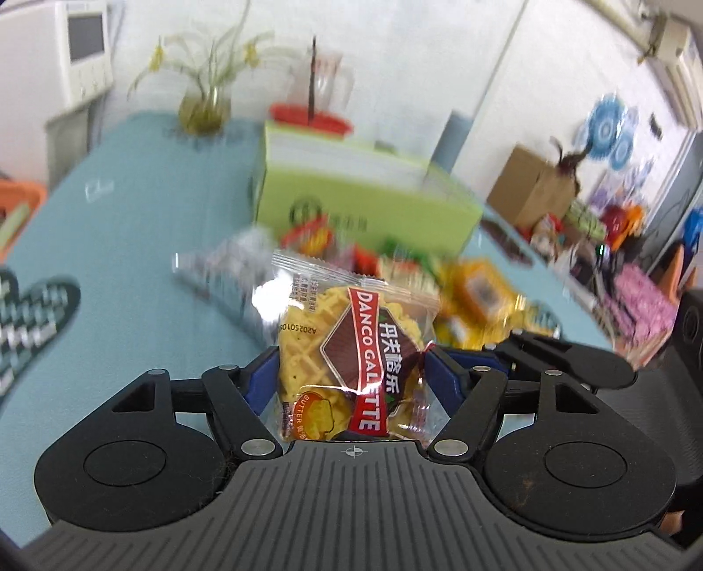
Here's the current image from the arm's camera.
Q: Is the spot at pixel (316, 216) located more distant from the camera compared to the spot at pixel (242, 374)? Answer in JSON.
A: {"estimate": true}
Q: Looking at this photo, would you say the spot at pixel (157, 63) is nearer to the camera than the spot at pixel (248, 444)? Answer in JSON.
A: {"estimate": false}
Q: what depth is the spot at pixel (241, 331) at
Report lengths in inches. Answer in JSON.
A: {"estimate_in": 10.0}
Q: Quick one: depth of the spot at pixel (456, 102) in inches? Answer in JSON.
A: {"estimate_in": 31.7}
